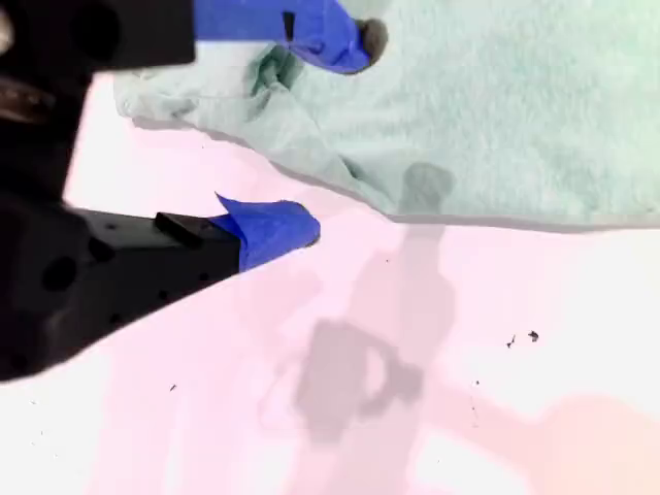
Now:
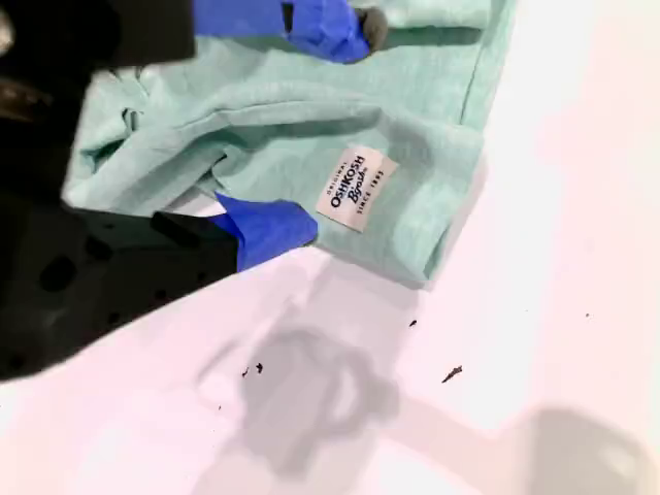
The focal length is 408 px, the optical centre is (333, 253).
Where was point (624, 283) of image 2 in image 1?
out of view
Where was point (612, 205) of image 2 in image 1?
out of view
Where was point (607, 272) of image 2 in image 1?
out of view
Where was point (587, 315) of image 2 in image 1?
out of view
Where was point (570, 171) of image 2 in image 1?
out of view
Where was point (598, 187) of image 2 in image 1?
out of view
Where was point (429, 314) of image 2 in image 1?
out of view
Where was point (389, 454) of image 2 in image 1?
out of view
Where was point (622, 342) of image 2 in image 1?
out of view
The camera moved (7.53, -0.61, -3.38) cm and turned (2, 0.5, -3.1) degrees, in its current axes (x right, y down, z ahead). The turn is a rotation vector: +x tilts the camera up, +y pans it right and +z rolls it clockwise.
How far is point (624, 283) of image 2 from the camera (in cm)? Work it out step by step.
Match in image 1: out of view, so can't triangulate
Depth by eye ≈ 9.0 cm
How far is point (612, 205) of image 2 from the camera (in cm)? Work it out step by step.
Match in image 1: out of view, so can't triangulate
Depth by eye ≈ 9.3 cm
